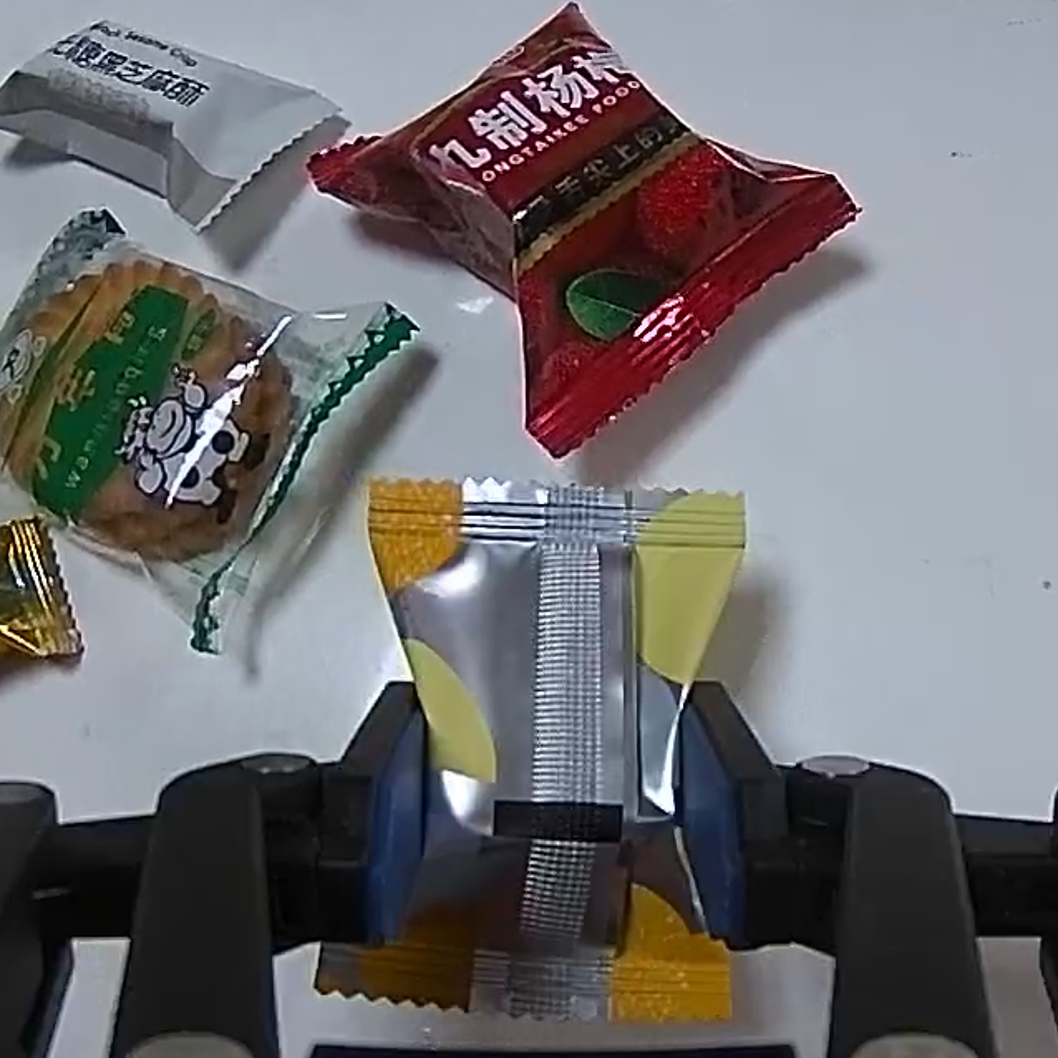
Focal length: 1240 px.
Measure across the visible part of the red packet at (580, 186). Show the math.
Actual span: about 6.0 cm
Edge pixels: (482, 71), (710, 339)
Span in pixels = sqrt((710 - 482)^2 + (339 - 71)^2) = 352 px
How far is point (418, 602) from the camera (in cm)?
13.8
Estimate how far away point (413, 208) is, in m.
0.22
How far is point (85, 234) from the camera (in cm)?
23.2
